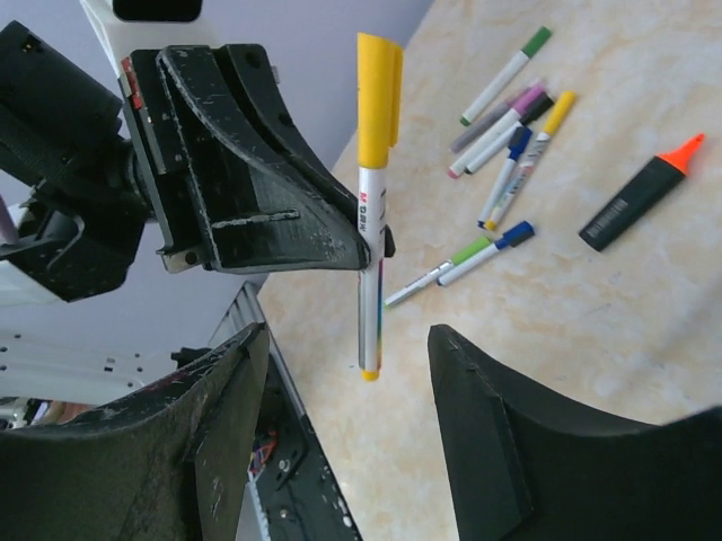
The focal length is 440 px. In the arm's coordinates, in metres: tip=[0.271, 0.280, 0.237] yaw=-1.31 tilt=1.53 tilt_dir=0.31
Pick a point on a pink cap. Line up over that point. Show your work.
Pink cap: at (522, 104)
Going straight down, the gripper lands at: (618, 451)
Offset right in the image ~ 0.027 m (as if seen from straight overhead; perspective puts the point's pixel left of the landing spot)
Offset up in the image ~ 0.318 m
Image right, in the arm's axes = (cos(yaw), sin(yaw)) = (cos(-1.31), sin(-1.31)) = (0.258, -0.966)
Image up, in the arm's axes = (-sin(yaw), cos(yaw)) = (0.966, 0.258)
Move = offset right * image right + offset up * image up = 0.027 * (0.258, -0.966) + 0.318 * (0.966, 0.258) = (0.314, 0.056) m
Target = tip + move = (0.271, 0.280) + (0.314, 0.056) = (0.585, 0.336) m
Length of the move = sqrt(0.314**2 + 0.056**2) = 0.319 m
Already lined up (within 0.02 m)? 0.319 >= 0.02, so no
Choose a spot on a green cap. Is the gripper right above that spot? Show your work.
Green cap: at (530, 50)
Going straight down, the gripper lands at: (618, 451)
Offset right in the image ~ 0.053 m (as if seen from straight overhead; perspective puts the point's pixel left of the landing spot)
Offset up in the image ~ 0.386 m
Image right, in the arm's axes = (cos(yaw), sin(yaw)) = (cos(-1.31), sin(-1.31)) = (0.258, -0.966)
Image up, in the arm's axes = (-sin(yaw), cos(yaw)) = (0.966, 0.258)
Move = offset right * image right + offset up * image up = 0.053 * (0.258, -0.966) + 0.386 * (0.966, 0.258) = (0.387, 0.048) m
Target = tip + move = (0.271, 0.280) + (0.387, 0.048) = (0.658, 0.328) m
Length of the move = sqrt(0.387**2 + 0.048**2) = 0.390 m
Lined up (within 0.02 m)? 0.390 >= 0.02, so no
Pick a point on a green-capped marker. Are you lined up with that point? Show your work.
Green-capped marker: at (482, 241)
Going straight down, the gripper lands at: (618, 451)
Offset right in the image ~ -0.052 m
Offset up in the image ~ 0.194 m
Image right, in the arm's axes = (cos(yaw), sin(yaw)) = (cos(-1.31), sin(-1.31)) = (0.258, -0.966)
Image up, in the arm's axes = (-sin(yaw), cos(yaw)) = (0.966, 0.258)
Move = offset right * image right + offset up * image up = -0.052 * (0.258, -0.966) + 0.194 * (0.966, 0.258) = (0.174, 0.100) m
Target = tip + move = (0.271, 0.280) + (0.174, 0.100) = (0.445, 0.380) m
Length of the move = sqrt(0.174**2 + 0.100**2) = 0.201 m
Lined up (within 0.02 m)? 0.201 >= 0.02, so no
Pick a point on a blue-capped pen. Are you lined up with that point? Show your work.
Blue-capped pen: at (522, 134)
Going straight down, the gripper lands at: (618, 451)
Offset right in the image ~ 0.016 m (as if seen from straight overhead; perspective puts the point's pixel left of the landing spot)
Offset up in the image ~ 0.280 m
Image right, in the arm's axes = (cos(yaw), sin(yaw)) = (cos(-1.31), sin(-1.31)) = (0.258, -0.966)
Image up, in the arm's axes = (-sin(yaw), cos(yaw)) = (0.966, 0.258)
Move = offset right * image right + offset up * image up = 0.016 * (0.258, -0.966) + 0.280 * (0.966, 0.258) = (0.275, 0.057) m
Target = tip + move = (0.271, 0.280) + (0.275, 0.057) = (0.546, 0.337) m
Length of the move = sqrt(0.275**2 + 0.057**2) = 0.281 m
Lined up (within 0.02 m)? 0.281 >= 0.02, so no
